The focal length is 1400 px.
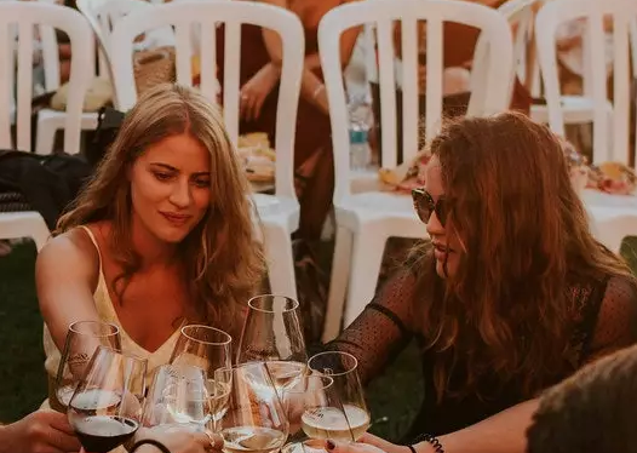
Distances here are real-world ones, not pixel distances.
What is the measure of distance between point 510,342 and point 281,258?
175 centimetres

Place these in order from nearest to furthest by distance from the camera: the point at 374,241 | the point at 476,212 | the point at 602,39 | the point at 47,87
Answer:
the point at 476,212, the point at 374,241, the point at 602,39, the point at 47,87

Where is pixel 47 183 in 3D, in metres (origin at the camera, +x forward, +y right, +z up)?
(4.93, -0.96, 0.15)

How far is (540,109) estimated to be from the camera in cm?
629

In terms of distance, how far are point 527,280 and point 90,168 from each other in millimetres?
2380

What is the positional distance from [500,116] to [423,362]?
67 centimetres

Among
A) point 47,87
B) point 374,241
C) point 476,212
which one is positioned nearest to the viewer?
point 476,212

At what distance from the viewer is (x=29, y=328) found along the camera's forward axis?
553 centimetres

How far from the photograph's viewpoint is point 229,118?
524 cm

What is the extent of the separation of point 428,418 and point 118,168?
973mm

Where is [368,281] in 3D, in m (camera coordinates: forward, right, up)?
(4.82, 0.17, -0.19)

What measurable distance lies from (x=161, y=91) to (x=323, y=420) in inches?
49.3

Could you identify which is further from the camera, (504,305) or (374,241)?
(374,241)

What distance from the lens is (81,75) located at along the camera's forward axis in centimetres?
547

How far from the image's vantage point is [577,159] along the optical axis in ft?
16.0

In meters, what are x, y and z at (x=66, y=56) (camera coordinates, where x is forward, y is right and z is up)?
(8.57, -1.55, 1.04)

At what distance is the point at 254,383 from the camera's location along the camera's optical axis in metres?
2.35

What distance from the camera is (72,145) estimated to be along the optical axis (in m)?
5.43

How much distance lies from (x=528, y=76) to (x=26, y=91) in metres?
3.55

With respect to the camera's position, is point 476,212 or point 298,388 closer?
point 298,388

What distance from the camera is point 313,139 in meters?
5.81

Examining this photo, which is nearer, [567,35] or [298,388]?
[298,388]

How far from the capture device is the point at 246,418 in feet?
7.69
